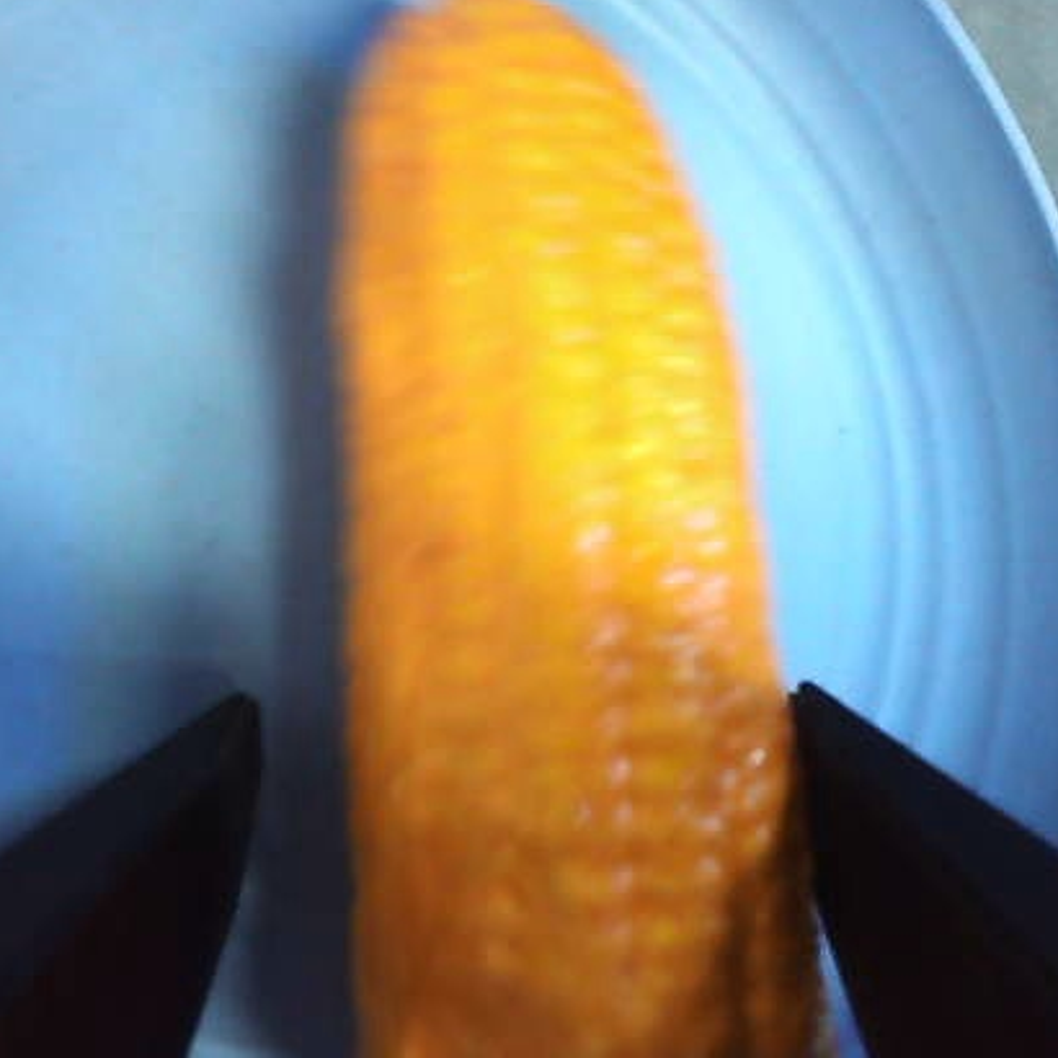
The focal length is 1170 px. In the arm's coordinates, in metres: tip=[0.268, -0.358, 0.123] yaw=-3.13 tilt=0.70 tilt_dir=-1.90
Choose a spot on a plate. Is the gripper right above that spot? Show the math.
Plate: pixel (19, 70)
Where the gripper would land: (537, 721)
Error right in the image ≈ -0.059 m
Error up in the image ≈ 0.075 m
Image right, in the arm's axes = (cos(yaw), sin(yaw)) = (cos(-3.13), sin(-3.13)) = (-1.000, -0.012)
Image up, in the arm's axes = (-sin(yaw), cos(yaw)) = (0.012, -1.000)
Move = error right * image right + error up * image up = -0.059 * (-1.000, -0.012) + 0.075 * (0.012, -1.000) = (0.060, -0.074) m
Target = tip + move = (0.268, -0.358) + (0.060, -0.074) = (0.328, -0.432) m
Length of the move = sqrt(0.060^2 + (-0.074)^2) = 0.095 m
Lined up (within 0.02 m)? 0.095 >= 0.02, so no
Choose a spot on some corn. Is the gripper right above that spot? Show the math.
Corn: pixel (579, 852)
Where the gripper would land: (537, 721)
Error right in the image ≈ -0.002 m
Error up in the image ≈ -0.012 m
Image right, in the arm's axes = (cos(yaw), sin(yaw)) = (cos(-3.13), sin(-3.13)) = (-1.000, -0.012)
Image up, in the arm's axes = (-sin(yaw), cos(yaw)) = (0.012, -1.000)
Move = error right * image right + error up * image up = -0.002 * (-1.000, -0.012) + (-0.012) * (0.012, -1.000) = (0.002, 0.012) m
Target = tip + move = (0.268, -0.358) + (0.002, 0.012) = (0.270, -0.346) m
Length of the move = sqrt(0.002^2 + 0.012^2) = 0.012 m
Lined up (within 0.02 m)? 0.012 < 0.02, so yes
